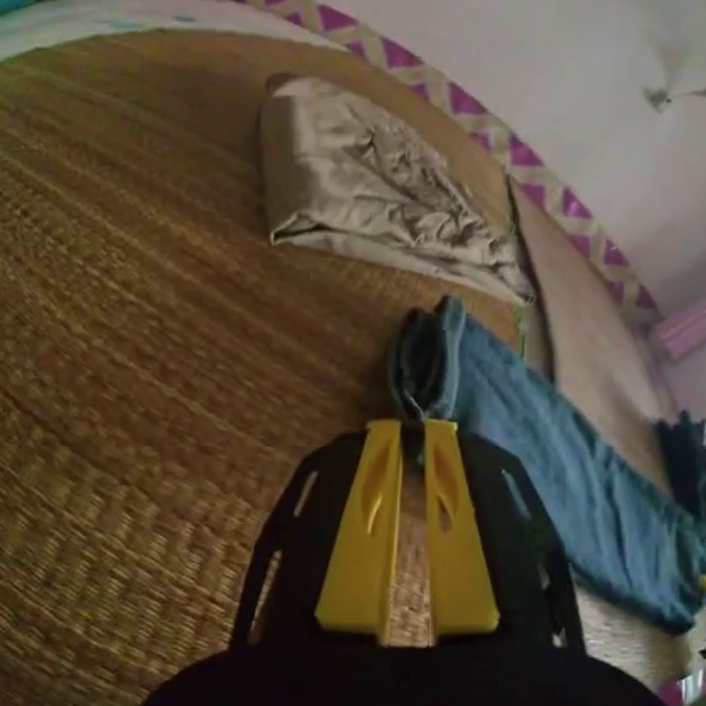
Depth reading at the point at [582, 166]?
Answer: Somewhere near 143.9 cm.
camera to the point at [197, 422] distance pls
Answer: About 17.3 cm from the camera.
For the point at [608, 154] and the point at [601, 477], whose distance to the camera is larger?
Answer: The point at [608, 154], I'd say.
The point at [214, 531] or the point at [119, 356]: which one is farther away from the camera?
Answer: That's the point at [119, 356].
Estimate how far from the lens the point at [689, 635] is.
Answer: About 29.4 cm.
